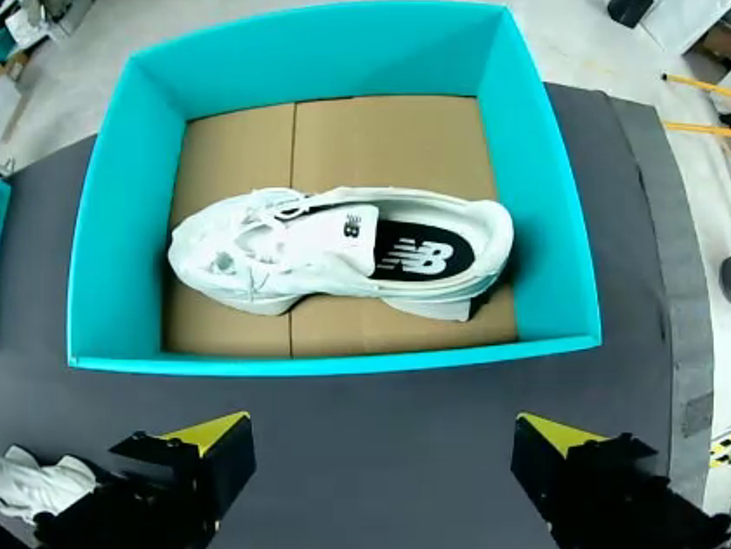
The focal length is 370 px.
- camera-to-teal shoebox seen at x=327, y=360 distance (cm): 19.3
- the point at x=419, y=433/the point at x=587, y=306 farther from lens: point at x=419, y=433
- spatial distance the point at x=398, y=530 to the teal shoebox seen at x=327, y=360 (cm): 22.8
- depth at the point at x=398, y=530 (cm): 28.9
